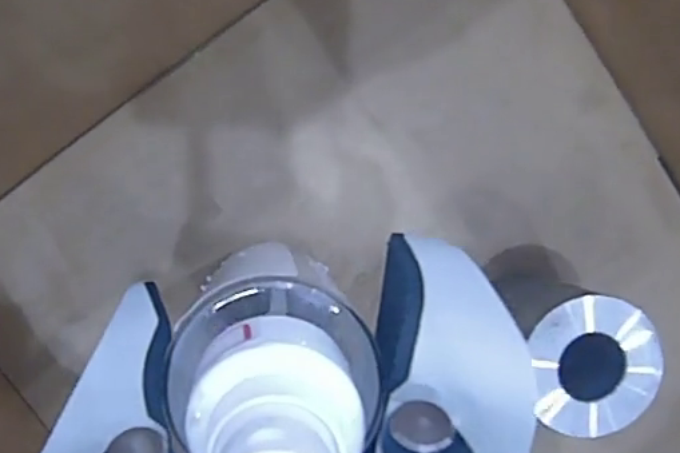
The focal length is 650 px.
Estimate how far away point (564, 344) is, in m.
0.164
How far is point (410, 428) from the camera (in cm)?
9.0
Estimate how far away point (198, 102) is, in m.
0.205
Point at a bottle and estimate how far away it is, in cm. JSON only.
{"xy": [265, 354], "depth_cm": 9.1}
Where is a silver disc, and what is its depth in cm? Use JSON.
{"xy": [596, 368], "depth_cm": 16.8}
